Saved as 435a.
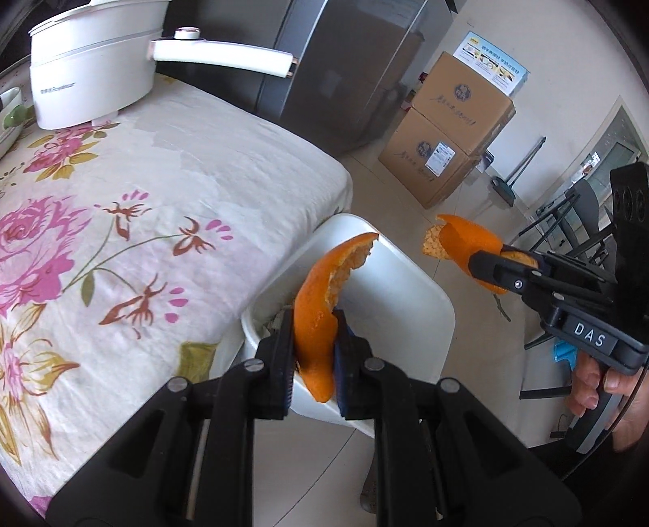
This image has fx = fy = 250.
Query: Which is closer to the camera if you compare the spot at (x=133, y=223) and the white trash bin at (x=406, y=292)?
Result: The spot at (x=133, y=223)
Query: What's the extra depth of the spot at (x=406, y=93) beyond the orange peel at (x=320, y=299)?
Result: Around 80.0 centimetres
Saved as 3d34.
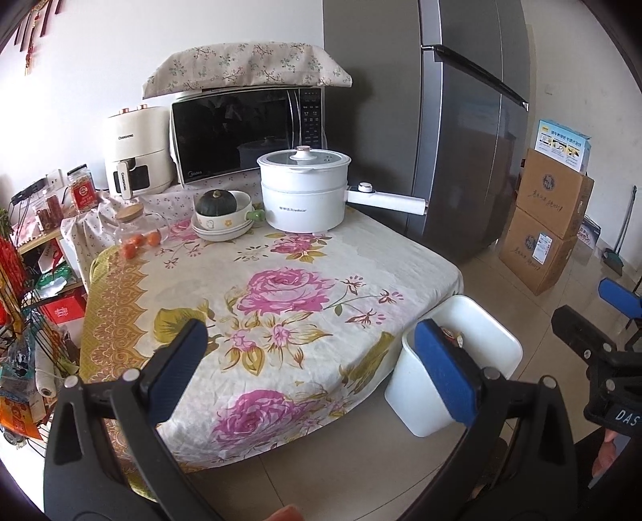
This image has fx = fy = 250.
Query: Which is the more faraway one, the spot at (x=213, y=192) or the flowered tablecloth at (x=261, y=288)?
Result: The spot at (x=213, y=192)
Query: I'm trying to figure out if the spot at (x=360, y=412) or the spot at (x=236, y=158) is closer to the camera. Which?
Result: The spot at (x=360, y=412)
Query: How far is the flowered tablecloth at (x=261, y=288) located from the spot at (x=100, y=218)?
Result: Around 59.2 centimetres
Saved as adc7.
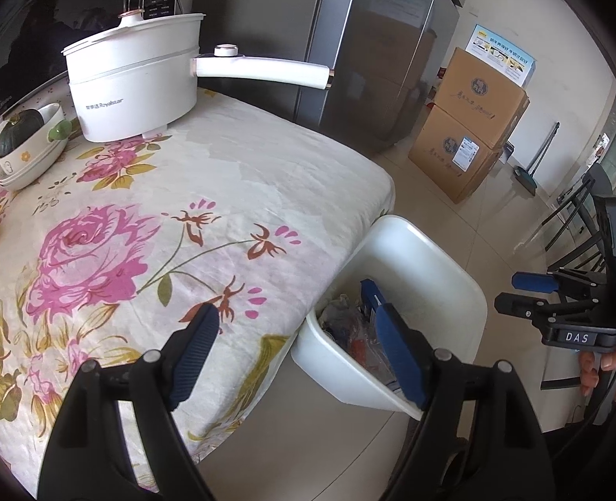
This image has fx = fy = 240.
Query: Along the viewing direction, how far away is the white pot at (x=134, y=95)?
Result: Around 19.9 centimetres
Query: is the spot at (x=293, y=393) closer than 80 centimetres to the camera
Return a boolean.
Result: True
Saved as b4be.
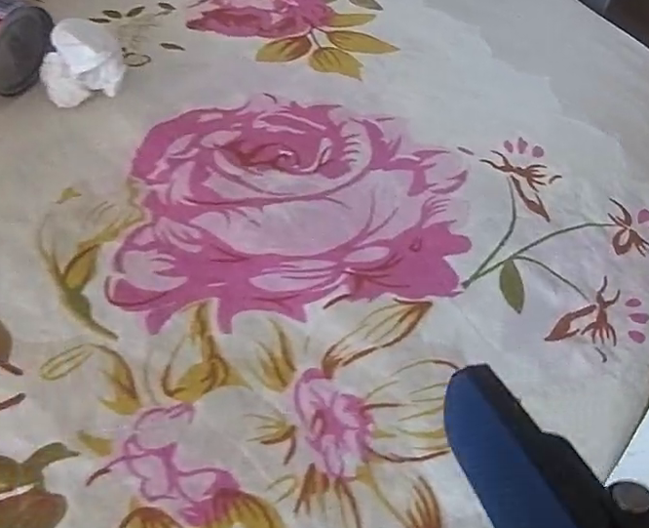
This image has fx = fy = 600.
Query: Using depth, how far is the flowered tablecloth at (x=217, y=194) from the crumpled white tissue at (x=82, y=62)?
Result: Around 8.8 centimetres
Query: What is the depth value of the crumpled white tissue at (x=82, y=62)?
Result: Around 24.6 centimetres
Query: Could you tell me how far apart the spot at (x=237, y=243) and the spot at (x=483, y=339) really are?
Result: Around 11.2 centimetres
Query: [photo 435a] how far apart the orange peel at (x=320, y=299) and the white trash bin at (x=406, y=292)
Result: Around 28.5 centimetres
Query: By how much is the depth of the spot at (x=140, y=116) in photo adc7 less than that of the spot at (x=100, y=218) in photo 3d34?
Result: 32.6 centimetres
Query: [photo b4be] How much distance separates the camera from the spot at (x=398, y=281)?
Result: Around 25.4 centimetres
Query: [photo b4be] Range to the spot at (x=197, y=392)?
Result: Around 21.3 centimetres
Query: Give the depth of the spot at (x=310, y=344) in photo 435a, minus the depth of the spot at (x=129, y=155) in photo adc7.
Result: -14.6 centimetres
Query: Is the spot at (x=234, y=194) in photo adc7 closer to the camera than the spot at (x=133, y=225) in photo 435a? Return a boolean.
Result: False
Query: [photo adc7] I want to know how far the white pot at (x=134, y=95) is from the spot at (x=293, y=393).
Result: Around 54.5 centimetres
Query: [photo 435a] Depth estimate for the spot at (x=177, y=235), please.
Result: Around 17.0 centimetres
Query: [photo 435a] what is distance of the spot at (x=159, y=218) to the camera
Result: Around 17.2 centimetres
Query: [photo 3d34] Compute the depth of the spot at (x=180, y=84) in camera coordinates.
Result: Around 43.7 centimetres
